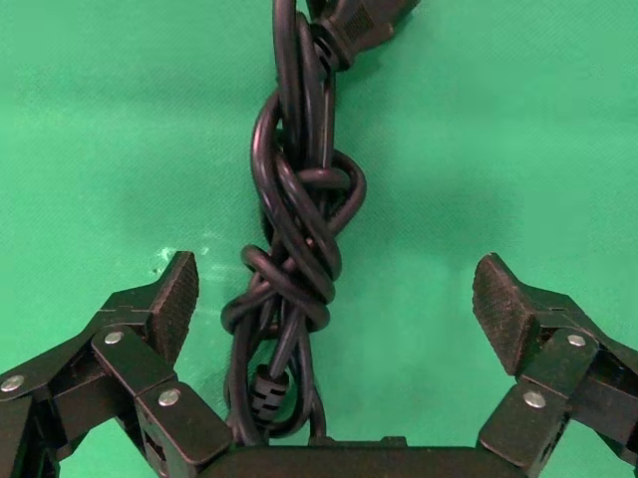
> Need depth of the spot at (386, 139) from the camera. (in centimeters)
17.2 cm.
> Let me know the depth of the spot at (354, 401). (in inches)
7.6 in.
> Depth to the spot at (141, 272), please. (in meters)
0.181 m.
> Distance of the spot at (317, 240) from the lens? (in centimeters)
14.7 cm.
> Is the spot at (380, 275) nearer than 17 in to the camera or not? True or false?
True.
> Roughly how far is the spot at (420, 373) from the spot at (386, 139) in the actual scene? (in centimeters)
10.3 cm.
